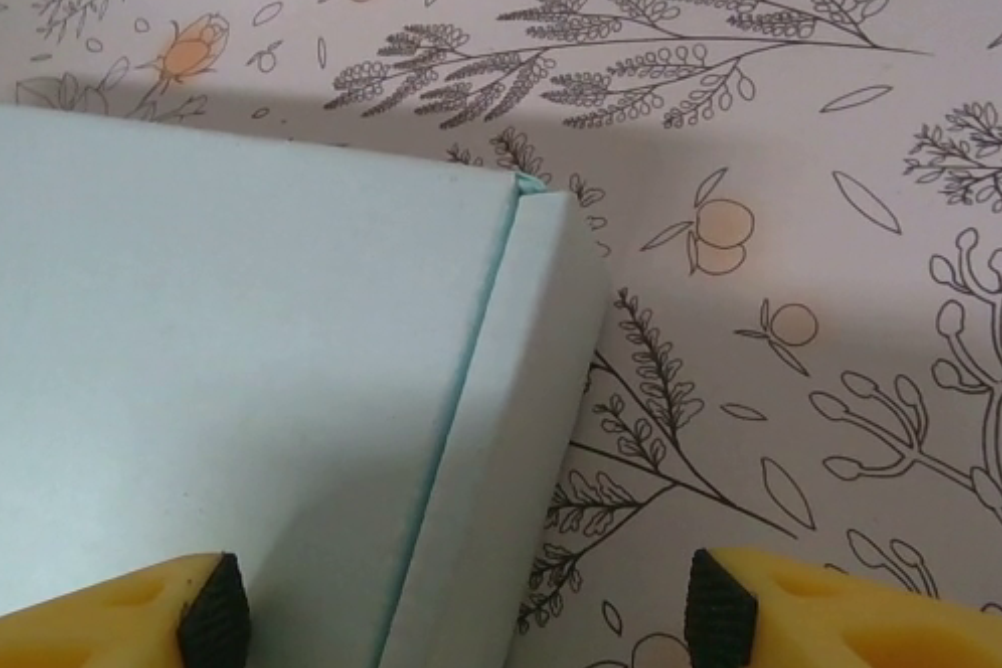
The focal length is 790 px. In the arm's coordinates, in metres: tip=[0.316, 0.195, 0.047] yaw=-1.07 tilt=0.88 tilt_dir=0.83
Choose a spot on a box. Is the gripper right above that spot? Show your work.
Box: pixel (117, 349)
Where the gripper would land: (487, 588)
Error right in the image ≈ -0.055 m
Error up in the image ≈ 0.036 m
Image right, in the arm's axes = (cos(yaw), sin(yaw)) = (cos(-1.07), sin(-1.07)) = (0.480, -0.877)
Image up, in the arm's axes = (-sin(yaw), cos(yaw)) = (0.877, 0.480)
Move = error right * image right + error up * image up = -0.055 * (0.480, -0.877) + 0.036 * (0.877, 0.480) = (0.005, 0.066) m
Goal = tip + move = (0.316, 0.195) + (0.005, 0.066) = (0.321, 0.261) m
Length of the move = sqrt(0.005^2 + 0.066^2) = 0.066 m
Lined up (within 0.02 m)? 0.066 >= 0.02, so no
